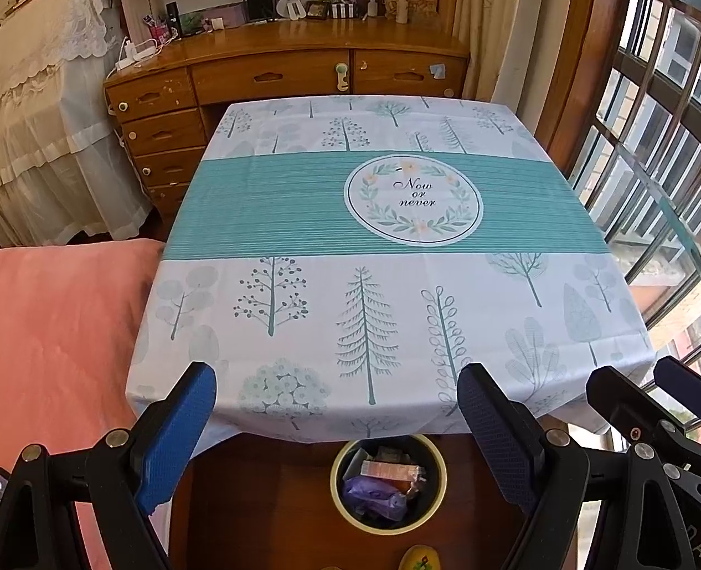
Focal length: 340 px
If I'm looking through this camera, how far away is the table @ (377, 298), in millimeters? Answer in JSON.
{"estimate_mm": 387}
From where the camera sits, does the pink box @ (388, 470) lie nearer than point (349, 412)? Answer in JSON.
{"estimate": false}
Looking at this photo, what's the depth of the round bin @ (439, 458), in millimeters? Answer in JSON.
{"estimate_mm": 656}
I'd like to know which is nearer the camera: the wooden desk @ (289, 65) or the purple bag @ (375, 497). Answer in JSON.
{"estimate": "purple bag"}
